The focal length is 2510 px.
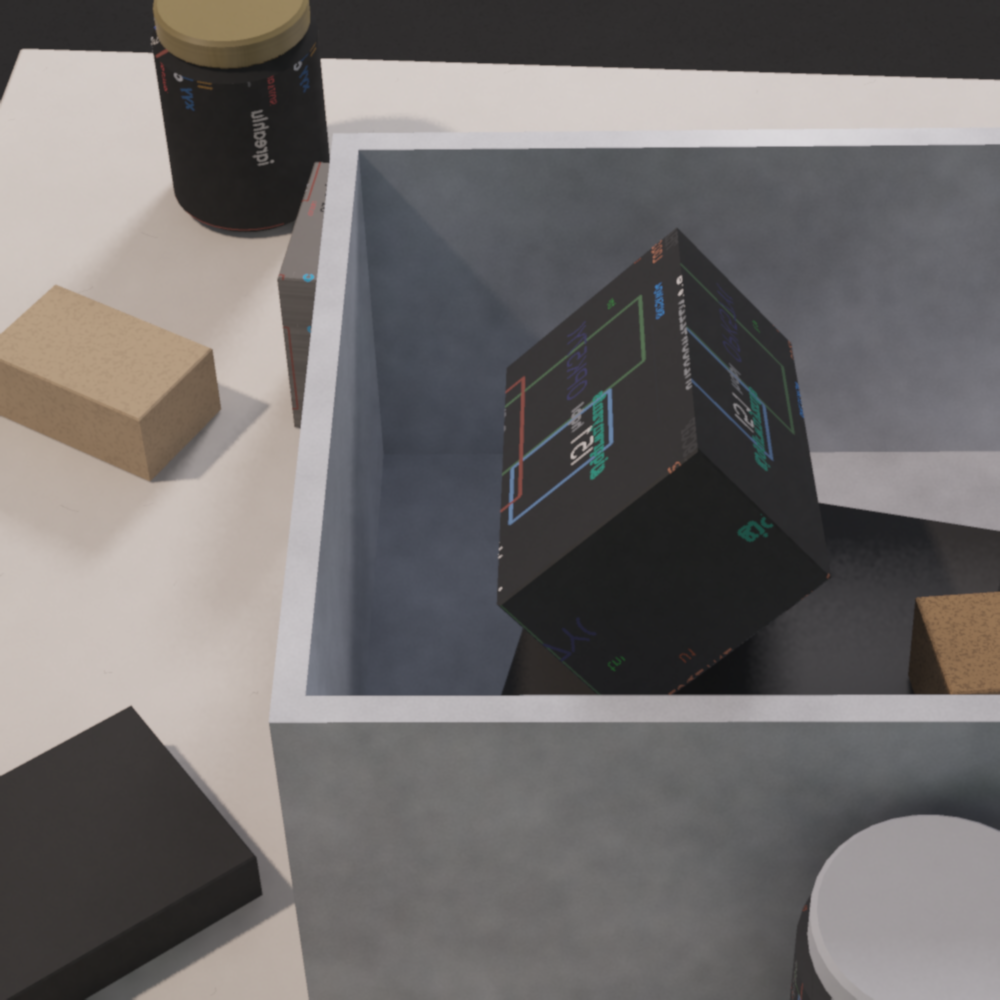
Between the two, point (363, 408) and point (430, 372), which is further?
point (430, 372)

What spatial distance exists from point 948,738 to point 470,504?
34.3 cm

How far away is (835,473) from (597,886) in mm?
306

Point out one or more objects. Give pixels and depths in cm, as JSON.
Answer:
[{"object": "jar", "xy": [240, 107], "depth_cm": 115.5}]

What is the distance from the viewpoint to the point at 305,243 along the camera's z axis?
1.071 m

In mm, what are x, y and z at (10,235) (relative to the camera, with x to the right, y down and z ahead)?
(-238, -129, 1219)

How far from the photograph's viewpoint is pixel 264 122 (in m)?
1.165

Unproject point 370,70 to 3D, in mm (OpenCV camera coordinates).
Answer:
(-67, -224, 1306)

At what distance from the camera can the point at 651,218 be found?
3.291ft

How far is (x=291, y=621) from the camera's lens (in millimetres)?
808

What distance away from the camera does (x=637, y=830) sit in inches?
32.07

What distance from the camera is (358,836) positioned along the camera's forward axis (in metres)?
0.820

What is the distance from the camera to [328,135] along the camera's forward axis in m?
1.268

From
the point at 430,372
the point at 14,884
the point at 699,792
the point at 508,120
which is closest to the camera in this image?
the point at 699,792

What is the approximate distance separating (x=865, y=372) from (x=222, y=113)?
0.324 meters

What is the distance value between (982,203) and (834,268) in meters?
0.065

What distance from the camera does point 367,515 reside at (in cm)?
101.7

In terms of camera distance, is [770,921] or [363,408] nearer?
[770,921]
